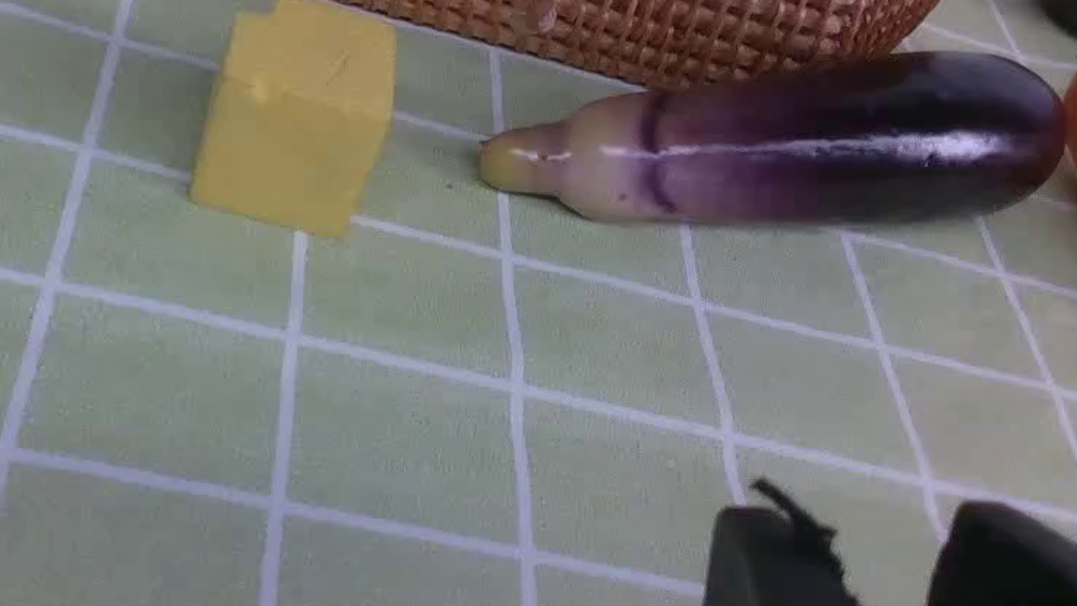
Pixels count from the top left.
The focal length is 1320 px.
Which way, left or right in the camera's view, would the eggplant move if kicked on the side turned away from the yellow block at <296, 116>?
=> left
If a strip of tape covers one side edge of the picture far enough to hide the yellow block at <296, 116> but not the eggplant, which edge is it on: right or left?
=> left
